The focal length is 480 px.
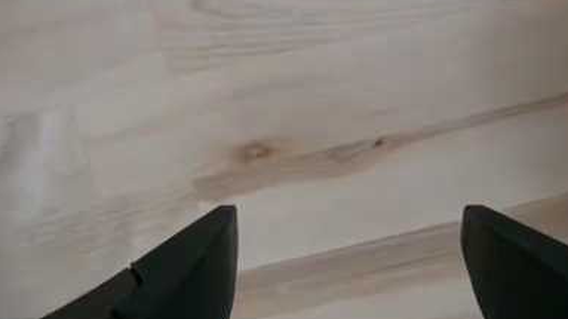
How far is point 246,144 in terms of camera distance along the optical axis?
8.46 inches

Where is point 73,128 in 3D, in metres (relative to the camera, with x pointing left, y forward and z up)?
(0.091, 0.212, 0.014)

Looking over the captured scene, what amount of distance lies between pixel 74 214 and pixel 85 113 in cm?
4.6

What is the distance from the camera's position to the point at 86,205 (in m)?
0.218

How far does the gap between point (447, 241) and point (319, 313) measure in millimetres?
69

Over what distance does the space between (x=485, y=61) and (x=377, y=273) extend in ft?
0.359

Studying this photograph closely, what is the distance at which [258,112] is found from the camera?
0.212 meters

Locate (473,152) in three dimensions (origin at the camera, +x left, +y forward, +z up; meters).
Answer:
(-0.087, 0.216, 0.003)

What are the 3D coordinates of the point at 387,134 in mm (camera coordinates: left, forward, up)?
(-47, 215, 11)

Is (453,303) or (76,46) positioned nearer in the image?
(76,46)

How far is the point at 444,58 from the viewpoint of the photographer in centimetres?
20.8

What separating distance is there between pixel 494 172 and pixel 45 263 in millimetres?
209

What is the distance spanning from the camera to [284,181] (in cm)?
21.8

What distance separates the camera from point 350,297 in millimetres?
229

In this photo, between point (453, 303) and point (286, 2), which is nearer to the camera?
point (286, 2)

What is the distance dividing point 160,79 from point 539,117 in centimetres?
17.1

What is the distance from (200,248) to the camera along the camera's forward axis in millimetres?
83

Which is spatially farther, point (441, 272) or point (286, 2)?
point (441, 272)

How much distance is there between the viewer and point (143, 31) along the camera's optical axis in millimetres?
204

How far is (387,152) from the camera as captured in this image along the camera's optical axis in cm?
21.6

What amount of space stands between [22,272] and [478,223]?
0.206 metres
